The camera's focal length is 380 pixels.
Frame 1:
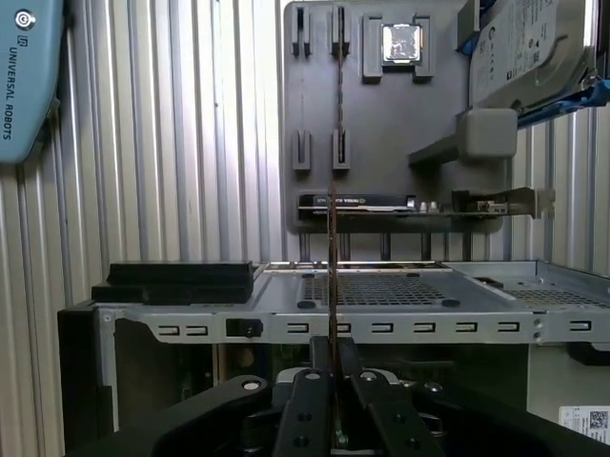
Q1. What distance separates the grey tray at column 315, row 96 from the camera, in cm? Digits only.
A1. 35.0

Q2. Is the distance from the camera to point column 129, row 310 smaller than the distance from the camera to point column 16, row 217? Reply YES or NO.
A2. YES

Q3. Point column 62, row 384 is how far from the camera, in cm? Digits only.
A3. 20.3

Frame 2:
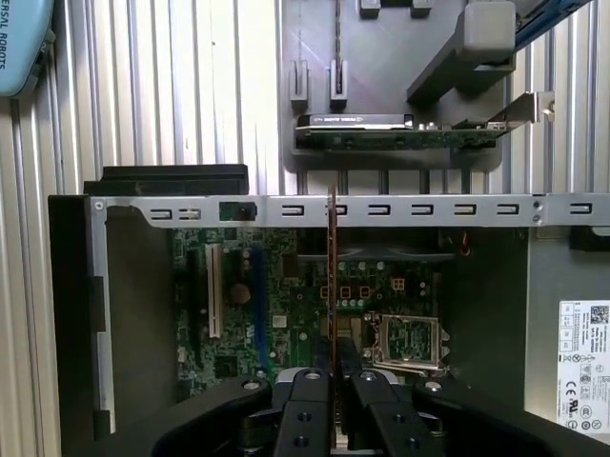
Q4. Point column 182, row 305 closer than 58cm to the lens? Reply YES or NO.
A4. YES

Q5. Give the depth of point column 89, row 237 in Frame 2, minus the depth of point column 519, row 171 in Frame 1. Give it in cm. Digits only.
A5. -16.0

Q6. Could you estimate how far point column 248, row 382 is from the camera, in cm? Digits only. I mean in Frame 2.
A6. 11.1

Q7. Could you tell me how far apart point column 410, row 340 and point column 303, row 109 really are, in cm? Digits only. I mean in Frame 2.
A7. 24.0

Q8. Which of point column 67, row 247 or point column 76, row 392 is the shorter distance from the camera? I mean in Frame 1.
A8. point column 76, row 392

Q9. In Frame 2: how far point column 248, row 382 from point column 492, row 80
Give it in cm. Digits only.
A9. 33.4

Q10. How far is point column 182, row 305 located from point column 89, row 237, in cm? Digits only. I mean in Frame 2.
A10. 17.2

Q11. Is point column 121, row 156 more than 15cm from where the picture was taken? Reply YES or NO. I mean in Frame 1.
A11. YES

